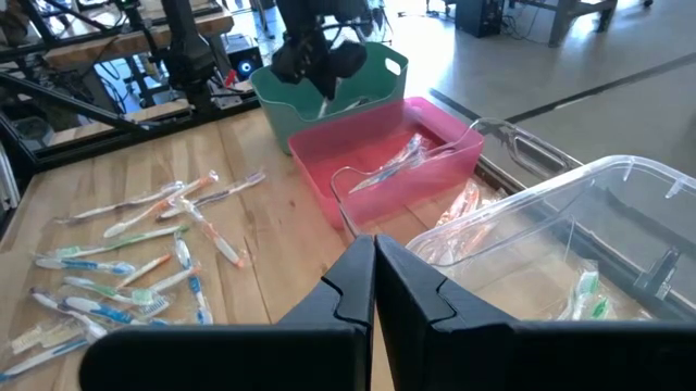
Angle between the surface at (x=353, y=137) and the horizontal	84 deg
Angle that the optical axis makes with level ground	41 deg
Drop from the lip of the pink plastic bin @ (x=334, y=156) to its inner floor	6.2 cm
